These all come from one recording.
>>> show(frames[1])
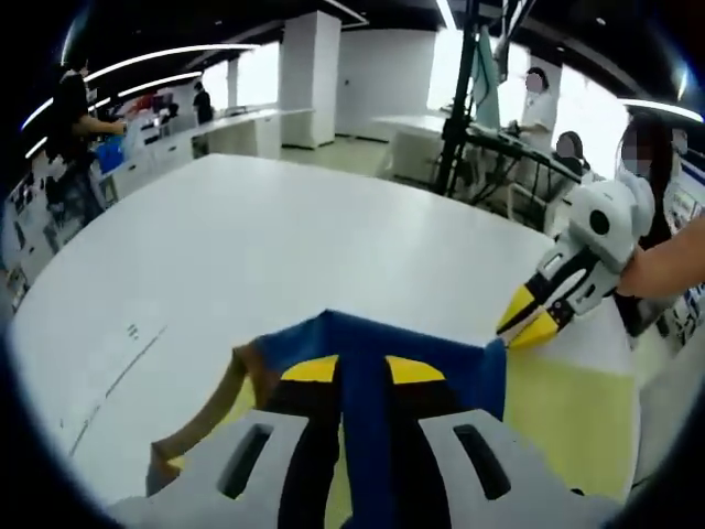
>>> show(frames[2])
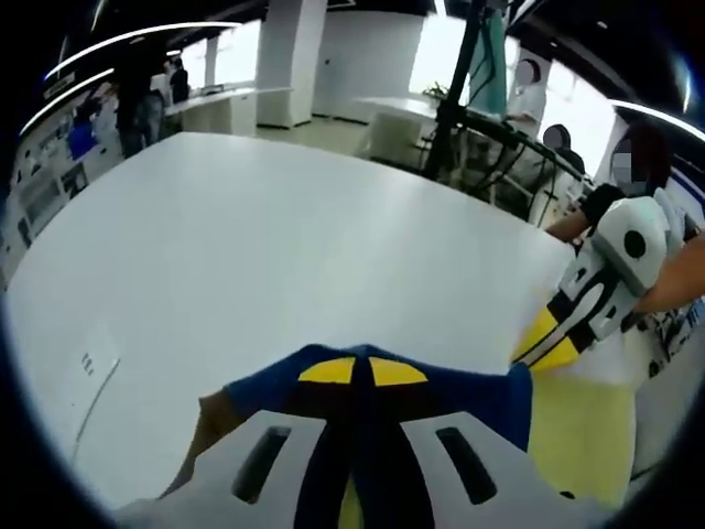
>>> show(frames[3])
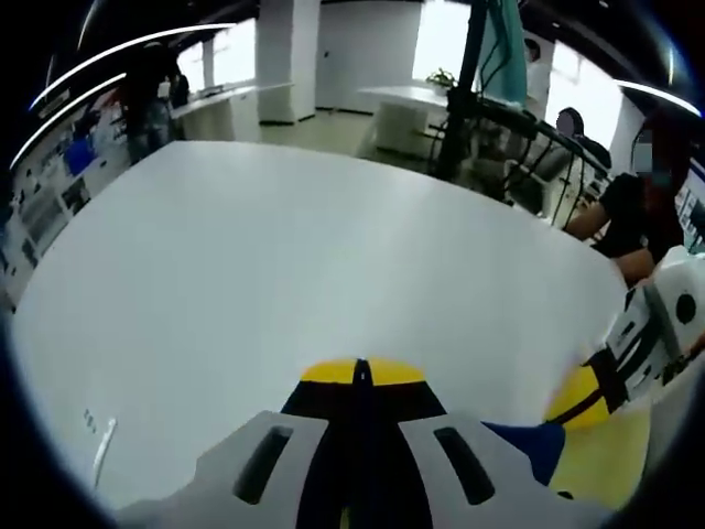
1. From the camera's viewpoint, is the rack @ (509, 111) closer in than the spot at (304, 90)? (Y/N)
Y.
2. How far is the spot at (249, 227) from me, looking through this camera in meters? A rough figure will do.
Around 0.2 m.
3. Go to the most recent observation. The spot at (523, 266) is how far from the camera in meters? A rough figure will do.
Around 0.2 m.
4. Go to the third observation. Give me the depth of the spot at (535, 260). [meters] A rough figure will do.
Around 0.2 m.
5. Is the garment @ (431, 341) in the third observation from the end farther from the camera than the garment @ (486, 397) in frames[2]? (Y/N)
Y.
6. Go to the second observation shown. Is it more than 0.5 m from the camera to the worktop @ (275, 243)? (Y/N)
N.
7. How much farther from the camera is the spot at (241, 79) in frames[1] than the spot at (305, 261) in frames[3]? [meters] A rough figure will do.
3.2 m.
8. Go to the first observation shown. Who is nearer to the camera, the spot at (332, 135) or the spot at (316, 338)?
The spot at (316, 338).
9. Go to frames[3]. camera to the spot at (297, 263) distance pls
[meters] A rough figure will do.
Around 0.2 m.
